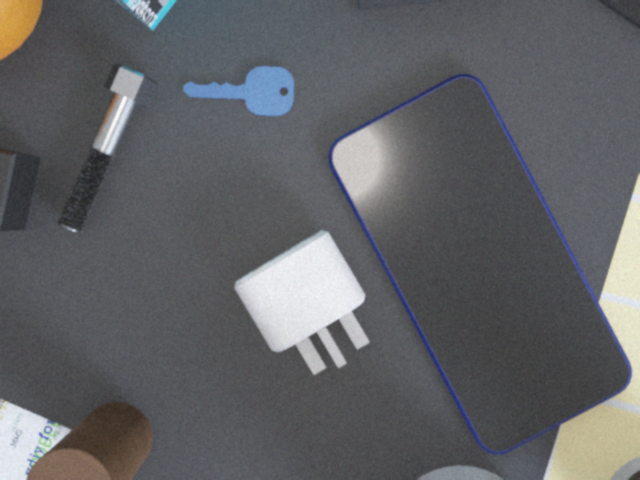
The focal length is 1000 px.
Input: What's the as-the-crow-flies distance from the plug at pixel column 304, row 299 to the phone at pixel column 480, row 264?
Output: 0.081 m
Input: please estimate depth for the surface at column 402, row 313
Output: 0.444 m
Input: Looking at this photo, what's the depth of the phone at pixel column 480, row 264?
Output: 0.435 m
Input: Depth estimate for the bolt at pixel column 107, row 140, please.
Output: 0.427 m
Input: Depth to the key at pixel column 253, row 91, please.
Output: 0.438 m
